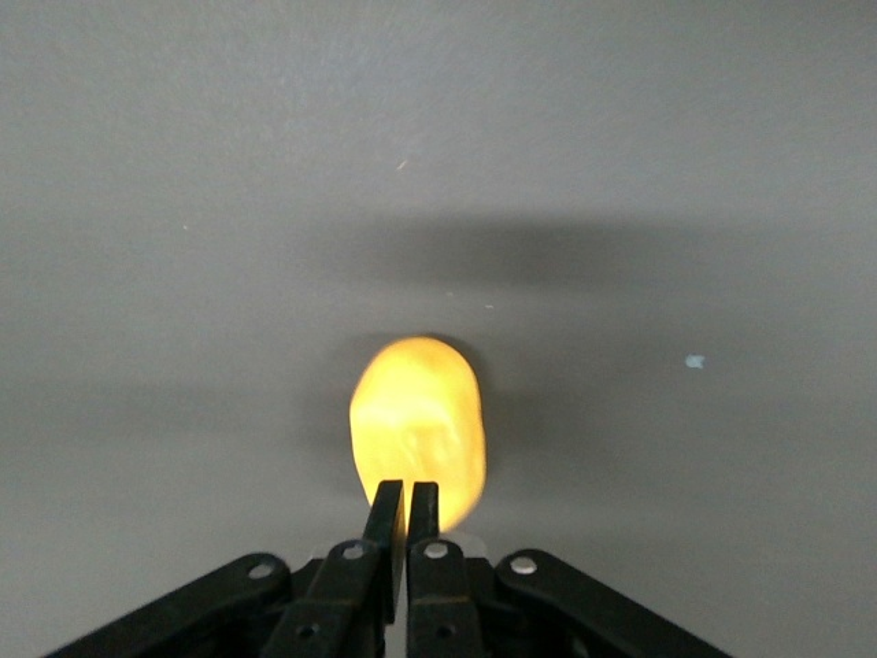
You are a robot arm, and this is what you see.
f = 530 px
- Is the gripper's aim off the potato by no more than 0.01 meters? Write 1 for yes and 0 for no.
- 0
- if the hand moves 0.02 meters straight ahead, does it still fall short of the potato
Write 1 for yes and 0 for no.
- 1
